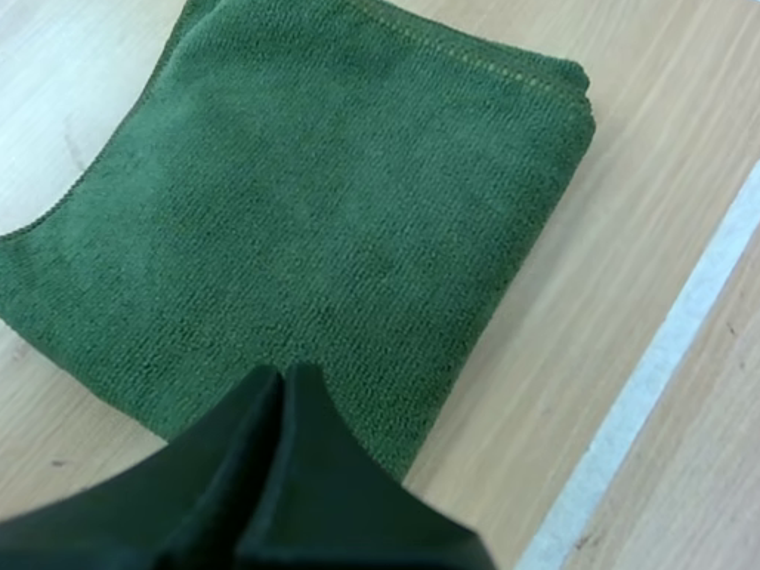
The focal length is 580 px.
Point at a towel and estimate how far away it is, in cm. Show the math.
Position in the image: (303, 187)
Endpoints: (151, 429), (389, 5)
Size in pixels = sqrt((389 - 151)^2 + (429 - 5)^2) = 486 px
Physical size ≈ 19.8 cm
Depth = focal length * physical size / size in pixels = 580 * 19.8 / 486 = 23.6 cm
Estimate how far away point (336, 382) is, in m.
0.192
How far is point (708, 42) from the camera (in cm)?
26.1
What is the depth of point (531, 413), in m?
0.211
